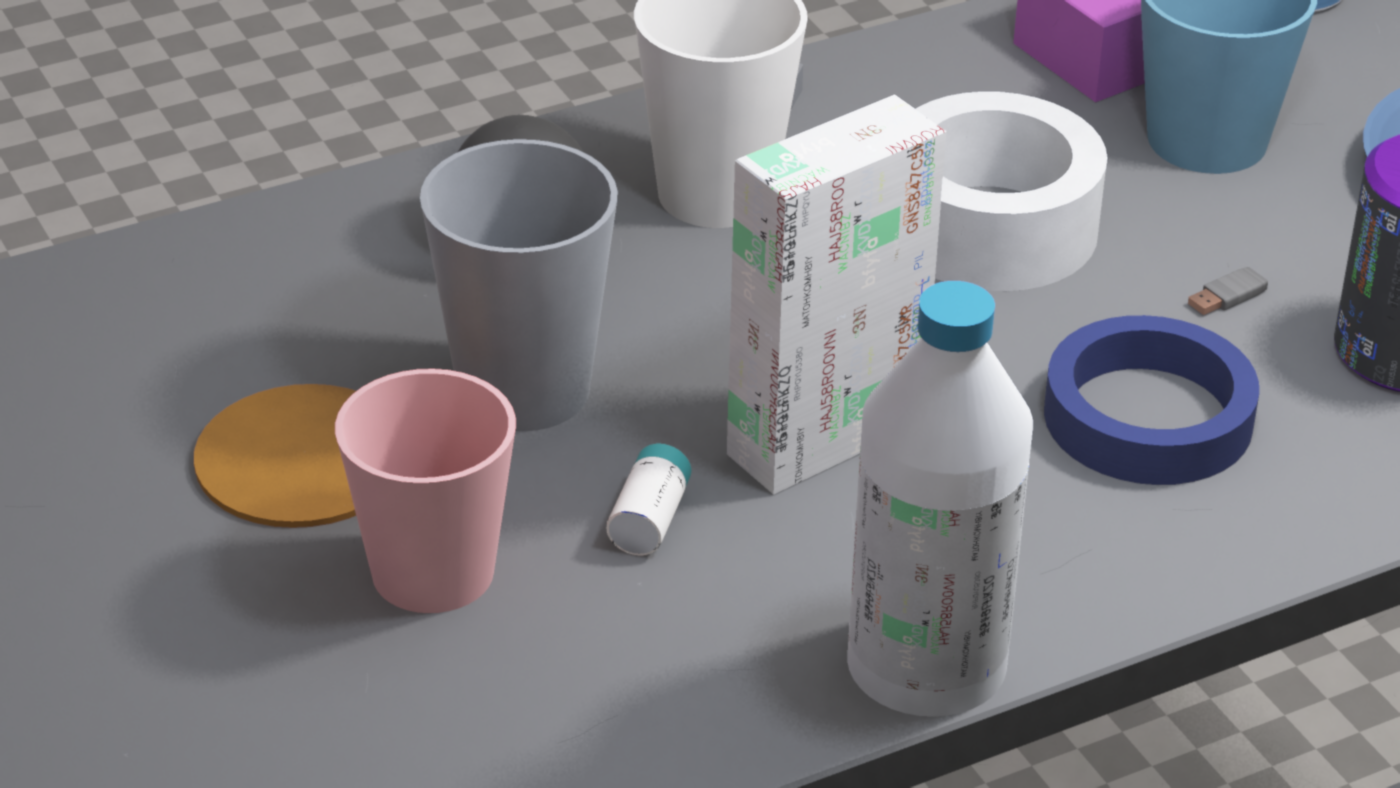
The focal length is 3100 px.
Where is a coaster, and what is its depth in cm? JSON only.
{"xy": [277, 457], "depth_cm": 144.6}
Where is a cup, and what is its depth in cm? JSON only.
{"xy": [435, 518], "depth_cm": 132.5}
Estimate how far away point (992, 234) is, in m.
1.542
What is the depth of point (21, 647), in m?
1.349
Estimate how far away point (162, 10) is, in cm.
314.7
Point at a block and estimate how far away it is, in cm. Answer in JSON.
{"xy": [1085, 42], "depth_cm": 168.9}
